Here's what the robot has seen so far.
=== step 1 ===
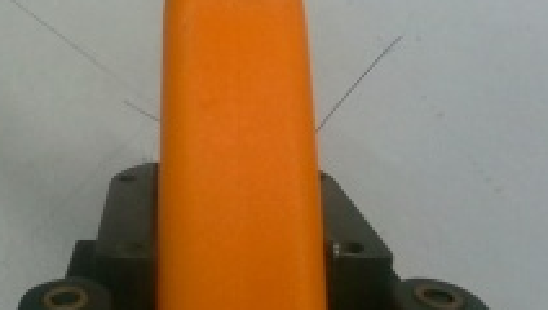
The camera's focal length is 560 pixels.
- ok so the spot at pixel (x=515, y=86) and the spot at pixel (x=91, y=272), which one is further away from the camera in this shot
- the spot at pixel (x=515, y=86)
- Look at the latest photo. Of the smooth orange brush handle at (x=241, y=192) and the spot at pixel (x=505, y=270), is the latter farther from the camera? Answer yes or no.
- yes
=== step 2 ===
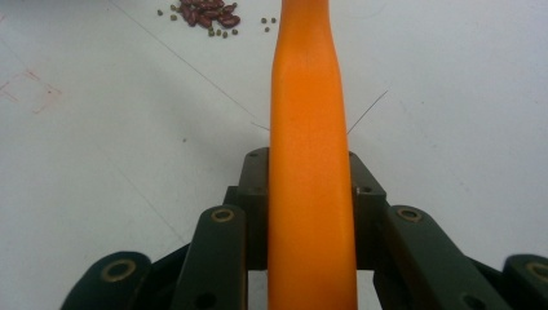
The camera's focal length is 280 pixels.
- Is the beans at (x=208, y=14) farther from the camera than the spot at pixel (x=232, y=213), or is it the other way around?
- the beans at (x=208, y=14)
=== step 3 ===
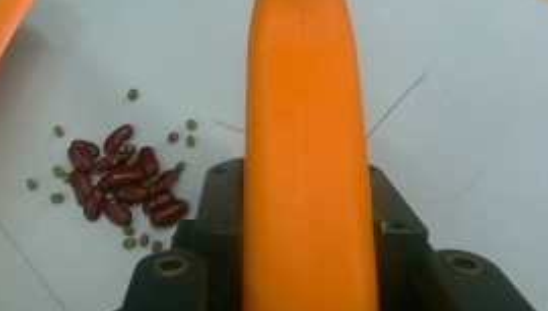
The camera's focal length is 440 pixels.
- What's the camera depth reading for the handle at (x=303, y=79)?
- 8.9cm
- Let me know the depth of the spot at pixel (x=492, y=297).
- 6.4cm
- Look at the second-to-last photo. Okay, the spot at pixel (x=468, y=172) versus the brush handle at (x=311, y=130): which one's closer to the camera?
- the brush handle at (x=311, y=130)
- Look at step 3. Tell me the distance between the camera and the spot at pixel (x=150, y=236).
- 18.3cm
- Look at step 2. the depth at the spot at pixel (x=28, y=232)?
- 16.9cm
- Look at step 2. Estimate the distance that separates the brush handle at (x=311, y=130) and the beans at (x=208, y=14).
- 21.3cm
